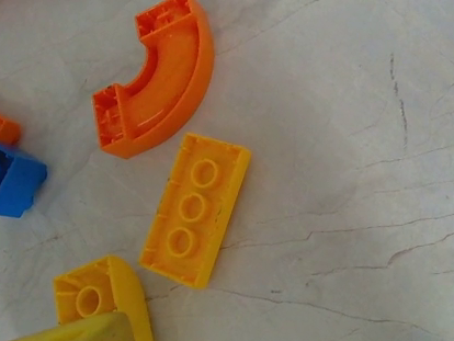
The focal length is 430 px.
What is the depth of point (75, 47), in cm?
25.2
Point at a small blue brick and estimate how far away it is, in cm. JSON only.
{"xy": [1, 177], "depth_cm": 21.9}
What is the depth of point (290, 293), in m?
0.181
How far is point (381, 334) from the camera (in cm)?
16.6
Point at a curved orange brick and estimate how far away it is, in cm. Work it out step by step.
Pixel: (142, 113)
Endpoints: (116, 154), (198, 4)
Size in pixels = √((198 - 116)² + (154 - 4)²) = 171 px
Physical size ≈ 8.5 cm
Distance from the camera = focal length × physical size / size in pixels = 430 × 8.5 / 171 = 21.4 cm
